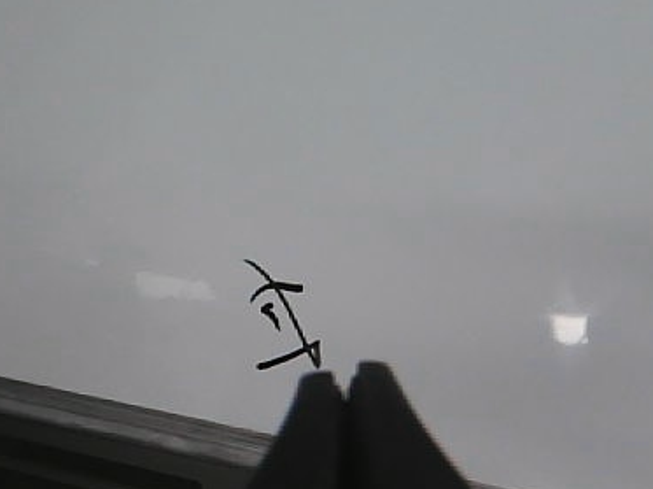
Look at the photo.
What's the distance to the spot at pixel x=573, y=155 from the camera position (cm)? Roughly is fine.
That's 43 cm.

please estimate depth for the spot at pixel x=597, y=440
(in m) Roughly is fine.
I'd estimate 0.44 m.

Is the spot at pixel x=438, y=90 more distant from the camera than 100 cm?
nope

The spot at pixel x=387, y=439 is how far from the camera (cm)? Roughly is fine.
9 cm or so.

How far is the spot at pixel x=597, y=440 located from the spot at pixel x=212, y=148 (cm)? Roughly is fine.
approx 26 cm

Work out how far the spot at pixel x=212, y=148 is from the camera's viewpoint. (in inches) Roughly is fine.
20 in from the camera.

